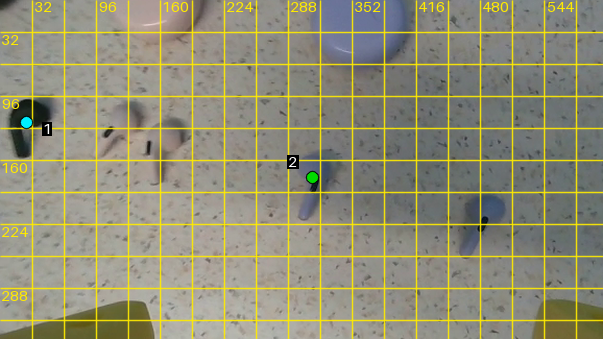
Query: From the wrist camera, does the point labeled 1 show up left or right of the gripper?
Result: left
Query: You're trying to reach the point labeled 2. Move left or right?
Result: left
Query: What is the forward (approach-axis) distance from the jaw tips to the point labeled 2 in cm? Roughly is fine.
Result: 11cm
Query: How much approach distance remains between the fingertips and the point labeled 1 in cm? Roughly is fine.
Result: 14cm
